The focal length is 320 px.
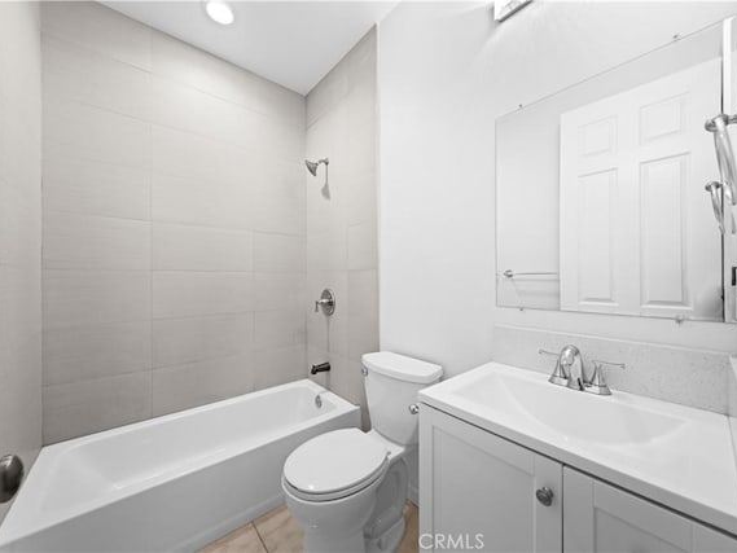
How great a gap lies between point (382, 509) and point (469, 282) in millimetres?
1103

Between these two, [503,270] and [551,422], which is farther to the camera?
[503,270]

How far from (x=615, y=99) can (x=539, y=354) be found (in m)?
0.85

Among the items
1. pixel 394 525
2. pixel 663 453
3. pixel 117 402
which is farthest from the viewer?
pixel 117 402

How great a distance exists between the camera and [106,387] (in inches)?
65.3

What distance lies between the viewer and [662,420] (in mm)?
788

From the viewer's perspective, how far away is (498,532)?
0.80 meters

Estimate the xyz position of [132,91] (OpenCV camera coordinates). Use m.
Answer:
(-1.29, -1.01, 1.73)

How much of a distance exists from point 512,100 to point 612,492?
126cm

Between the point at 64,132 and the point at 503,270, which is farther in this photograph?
the point at 64,132

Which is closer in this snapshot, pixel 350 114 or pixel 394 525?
pixel 394 525

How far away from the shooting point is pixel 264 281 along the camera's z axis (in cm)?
222

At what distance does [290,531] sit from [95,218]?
1811 millimetres

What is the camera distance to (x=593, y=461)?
0.62 metres

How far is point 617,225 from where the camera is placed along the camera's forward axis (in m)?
0.96

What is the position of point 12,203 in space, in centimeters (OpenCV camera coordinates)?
(-130, -27, 116)

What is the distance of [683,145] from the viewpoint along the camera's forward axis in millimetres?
839

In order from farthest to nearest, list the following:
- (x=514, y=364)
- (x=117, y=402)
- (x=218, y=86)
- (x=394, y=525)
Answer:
1. (x=218, y=86)
2. (x=117, y=402)
3. (x=394, y=525)
4. (x=514, y=364)

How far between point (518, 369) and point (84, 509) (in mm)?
1644

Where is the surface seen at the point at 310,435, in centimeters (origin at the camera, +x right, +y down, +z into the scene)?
(-31, 86, 170)

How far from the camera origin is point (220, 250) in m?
2.02

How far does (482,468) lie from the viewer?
83 centimetres

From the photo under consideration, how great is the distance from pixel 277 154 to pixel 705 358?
7.82ft
